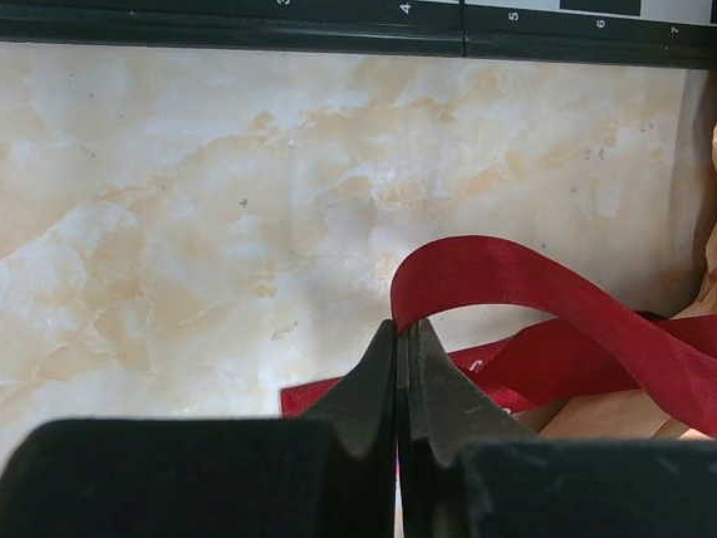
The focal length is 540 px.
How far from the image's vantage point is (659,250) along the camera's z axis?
234 mm

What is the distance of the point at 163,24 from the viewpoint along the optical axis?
13.9 centimetres

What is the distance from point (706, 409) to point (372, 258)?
126mm

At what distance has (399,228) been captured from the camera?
0.631 feet

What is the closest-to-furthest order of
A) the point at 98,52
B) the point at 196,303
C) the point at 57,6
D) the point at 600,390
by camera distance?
the point at 57,6
the point at 98,52
the point at 196,303
the point at 600,390

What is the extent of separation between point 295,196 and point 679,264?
182 mm

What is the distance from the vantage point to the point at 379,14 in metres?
0.154

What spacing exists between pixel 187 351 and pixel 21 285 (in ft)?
0.161

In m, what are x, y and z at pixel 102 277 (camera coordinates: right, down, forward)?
(-0.075, 0.002, 0.166)

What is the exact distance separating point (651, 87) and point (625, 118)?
18 millimetres

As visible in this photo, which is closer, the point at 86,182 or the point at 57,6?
the point at 57,6

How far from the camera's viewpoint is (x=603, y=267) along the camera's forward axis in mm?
225

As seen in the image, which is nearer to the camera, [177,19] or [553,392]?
[177,19]

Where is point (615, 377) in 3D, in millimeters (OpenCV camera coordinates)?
(99, 42, 200)

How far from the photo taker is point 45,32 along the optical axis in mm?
132

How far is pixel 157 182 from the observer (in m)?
0.165

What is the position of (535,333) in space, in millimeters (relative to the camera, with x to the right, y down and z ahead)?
(70, 26, 210)

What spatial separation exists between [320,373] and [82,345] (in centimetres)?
7.5

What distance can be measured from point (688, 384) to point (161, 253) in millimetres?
175

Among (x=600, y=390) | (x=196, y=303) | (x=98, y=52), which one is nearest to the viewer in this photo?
(x=98, y=52)

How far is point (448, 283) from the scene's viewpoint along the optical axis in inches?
5.43

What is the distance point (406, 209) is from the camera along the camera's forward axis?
0.628 ft
